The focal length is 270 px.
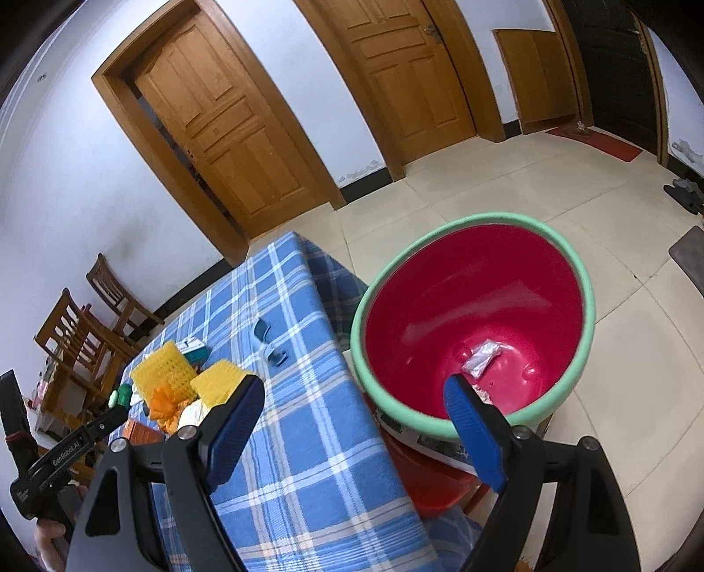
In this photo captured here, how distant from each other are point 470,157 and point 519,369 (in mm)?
1691

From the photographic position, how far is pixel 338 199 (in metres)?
1.734

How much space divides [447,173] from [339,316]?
1.416 metres

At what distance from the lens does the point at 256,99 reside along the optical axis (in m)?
1.310

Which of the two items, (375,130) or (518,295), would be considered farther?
(375,130)

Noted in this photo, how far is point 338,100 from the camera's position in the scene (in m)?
1.277

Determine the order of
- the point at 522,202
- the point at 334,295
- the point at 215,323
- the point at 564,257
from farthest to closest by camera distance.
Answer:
the point at 522,202 → the point at 334,295 → the point at 215,323 → the point at 564,257

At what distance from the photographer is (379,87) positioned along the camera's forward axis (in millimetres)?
1406

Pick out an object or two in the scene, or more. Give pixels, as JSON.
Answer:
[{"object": "small clear wrapper", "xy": [482, 358]}]

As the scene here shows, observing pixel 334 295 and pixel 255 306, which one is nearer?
pixel 255 306

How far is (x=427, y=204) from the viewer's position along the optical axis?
136.3cm

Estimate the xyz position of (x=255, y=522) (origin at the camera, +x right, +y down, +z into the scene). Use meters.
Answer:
(-0.079, 0.177, 0.156)

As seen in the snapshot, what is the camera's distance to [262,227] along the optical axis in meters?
2.090

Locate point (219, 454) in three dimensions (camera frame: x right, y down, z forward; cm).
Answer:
(-4.1, 4.6, 6.7)

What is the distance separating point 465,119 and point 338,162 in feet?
3.717

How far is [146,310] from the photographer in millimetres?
1943

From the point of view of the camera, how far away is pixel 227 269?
1957 mm

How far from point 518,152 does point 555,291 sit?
1.735 meters
